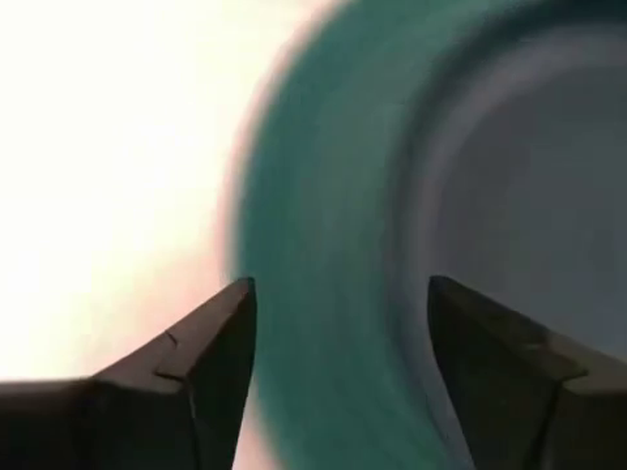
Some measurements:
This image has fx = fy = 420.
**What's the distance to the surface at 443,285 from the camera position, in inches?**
4.0in

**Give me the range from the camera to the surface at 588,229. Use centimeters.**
16.7cm

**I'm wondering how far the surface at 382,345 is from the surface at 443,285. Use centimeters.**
6.3cm

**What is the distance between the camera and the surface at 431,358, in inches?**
6.1in

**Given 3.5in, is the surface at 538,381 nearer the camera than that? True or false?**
true

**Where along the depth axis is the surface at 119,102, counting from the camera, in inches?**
7.2in

